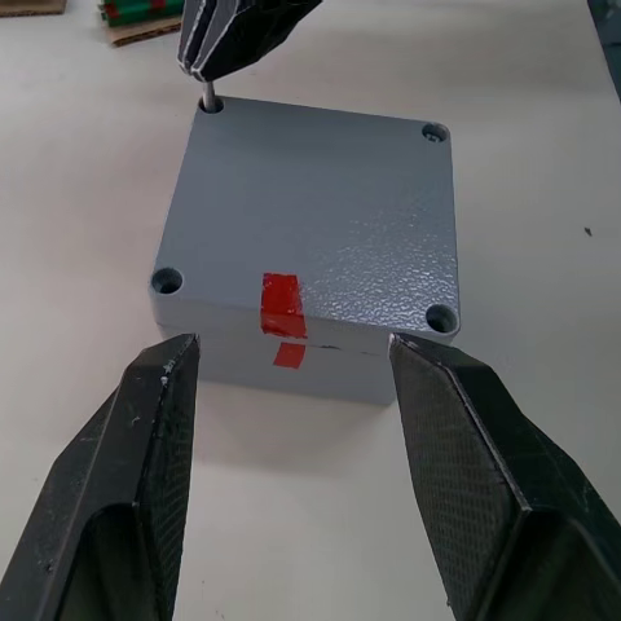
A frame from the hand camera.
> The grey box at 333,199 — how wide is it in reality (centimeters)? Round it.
About 7 cm across.
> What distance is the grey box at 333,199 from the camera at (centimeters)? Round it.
Approximately 14 cm.
